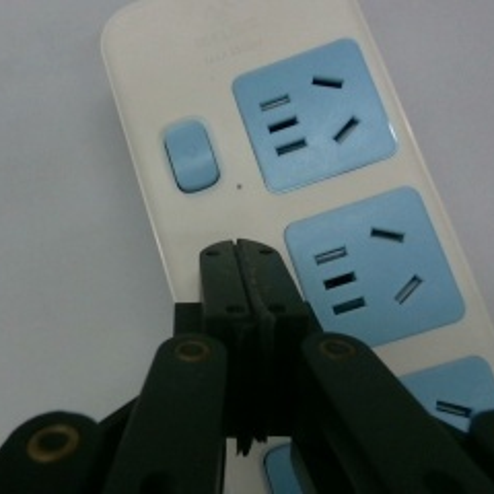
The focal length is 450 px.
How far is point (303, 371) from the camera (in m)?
0.069
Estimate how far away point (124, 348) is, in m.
0.142
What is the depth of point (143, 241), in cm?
14.7
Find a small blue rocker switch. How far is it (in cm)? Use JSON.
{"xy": [192, 157], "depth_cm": 11.6}
